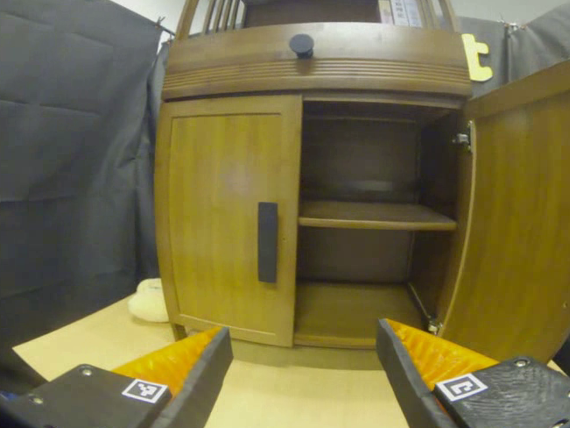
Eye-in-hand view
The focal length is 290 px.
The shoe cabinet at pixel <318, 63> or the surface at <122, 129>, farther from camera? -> the surface at <122, 129>
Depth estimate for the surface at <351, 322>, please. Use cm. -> 63.9 centimetres
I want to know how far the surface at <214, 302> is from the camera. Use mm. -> 557 millimetres
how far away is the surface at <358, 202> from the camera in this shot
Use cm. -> 72.7 centimetres
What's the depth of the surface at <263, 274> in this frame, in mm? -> 474 millimetres
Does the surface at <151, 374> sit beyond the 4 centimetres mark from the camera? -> yes
